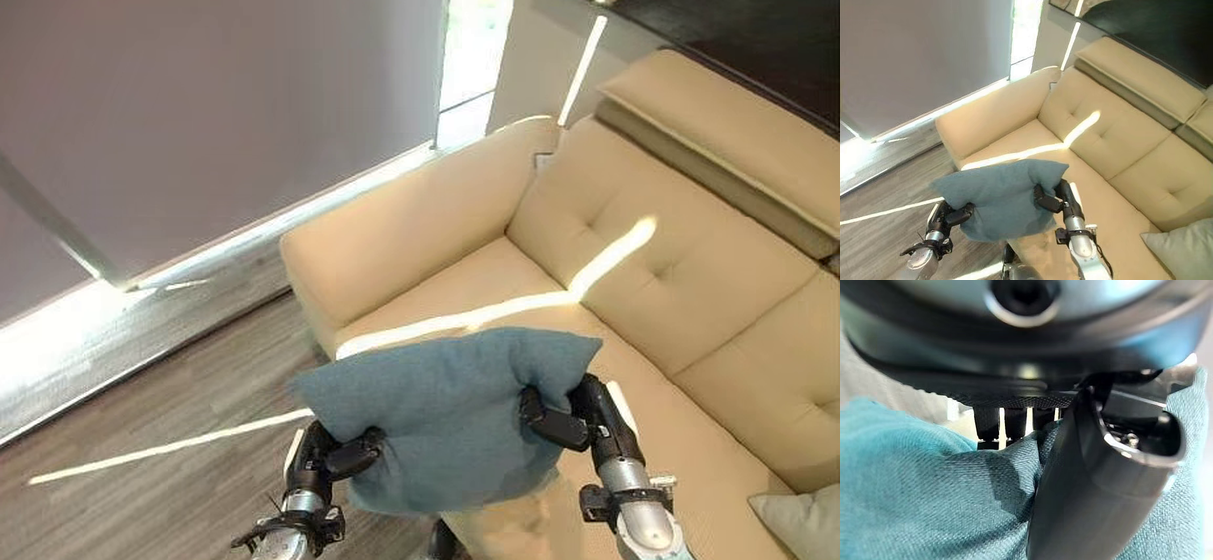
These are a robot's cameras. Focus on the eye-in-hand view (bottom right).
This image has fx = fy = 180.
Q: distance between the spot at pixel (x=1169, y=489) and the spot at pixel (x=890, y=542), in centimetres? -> 14.1 centimetres
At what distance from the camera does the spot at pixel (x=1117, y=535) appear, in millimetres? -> 84 millimetres
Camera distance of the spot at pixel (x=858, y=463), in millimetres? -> 100 millimetres
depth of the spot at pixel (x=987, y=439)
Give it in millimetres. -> 151 millimetres
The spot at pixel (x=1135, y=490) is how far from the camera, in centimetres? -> 6.7 centimetres
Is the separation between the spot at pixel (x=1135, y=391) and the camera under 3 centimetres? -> no
